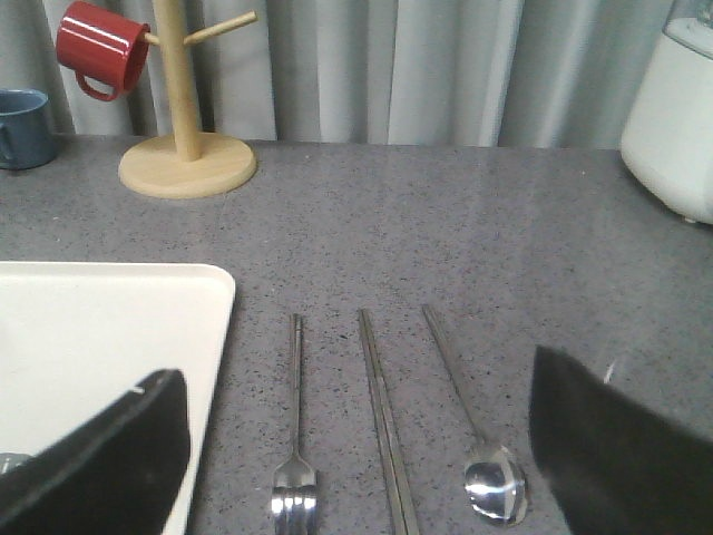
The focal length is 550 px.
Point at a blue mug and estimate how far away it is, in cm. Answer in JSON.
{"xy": [28, 147], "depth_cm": 60.0}
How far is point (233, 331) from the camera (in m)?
0.418
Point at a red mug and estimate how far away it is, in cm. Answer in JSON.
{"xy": [103, 47], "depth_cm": 51.9}
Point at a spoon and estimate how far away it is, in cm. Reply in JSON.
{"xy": [496, 484], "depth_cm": 32.3}
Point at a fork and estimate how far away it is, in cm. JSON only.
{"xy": [295, 478], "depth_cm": 30.9}
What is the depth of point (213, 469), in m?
0.324
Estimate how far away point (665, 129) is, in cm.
55.4
